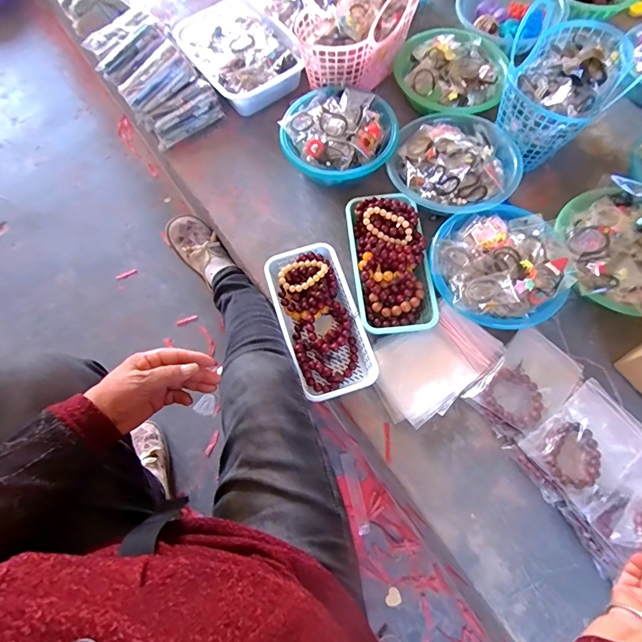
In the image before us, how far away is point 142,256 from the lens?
1.020 meters

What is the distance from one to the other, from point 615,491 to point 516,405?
16.2 cm

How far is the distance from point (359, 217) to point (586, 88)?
46.8cm

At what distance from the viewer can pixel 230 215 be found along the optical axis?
826 mm

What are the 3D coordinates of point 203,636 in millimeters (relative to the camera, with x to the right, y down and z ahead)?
(-69, 185, 237)

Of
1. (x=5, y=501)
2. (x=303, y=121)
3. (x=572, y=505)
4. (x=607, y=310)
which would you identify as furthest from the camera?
(x=303, y=121)

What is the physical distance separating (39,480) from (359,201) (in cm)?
61.6

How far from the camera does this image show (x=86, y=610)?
0.774 feet

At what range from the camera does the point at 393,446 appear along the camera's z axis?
640 millimetres

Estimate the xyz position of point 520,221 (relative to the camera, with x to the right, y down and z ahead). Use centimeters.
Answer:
(34.2, -17.0, 69.1)

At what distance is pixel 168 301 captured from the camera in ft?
3.183

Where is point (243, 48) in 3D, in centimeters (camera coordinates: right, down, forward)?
(-16.5, -57.9, 85.8)

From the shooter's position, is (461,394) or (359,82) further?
(359,82)

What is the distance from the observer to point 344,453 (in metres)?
0.819

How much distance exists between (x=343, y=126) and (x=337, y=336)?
0.394m

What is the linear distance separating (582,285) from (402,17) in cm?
59.9

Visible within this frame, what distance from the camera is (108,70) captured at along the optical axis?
877 mm

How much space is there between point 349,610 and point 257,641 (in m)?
0.169

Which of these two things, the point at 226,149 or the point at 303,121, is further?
the point at 226,149

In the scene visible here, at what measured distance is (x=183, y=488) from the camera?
2.661 feet

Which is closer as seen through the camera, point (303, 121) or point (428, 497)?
point (428, 497)

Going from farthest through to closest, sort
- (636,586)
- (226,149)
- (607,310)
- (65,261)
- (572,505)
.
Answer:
1. (65,261)
2. (226,149)
3. (607,310)
4. (572,505)
5. (636,586)

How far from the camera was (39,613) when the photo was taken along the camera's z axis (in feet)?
0.764
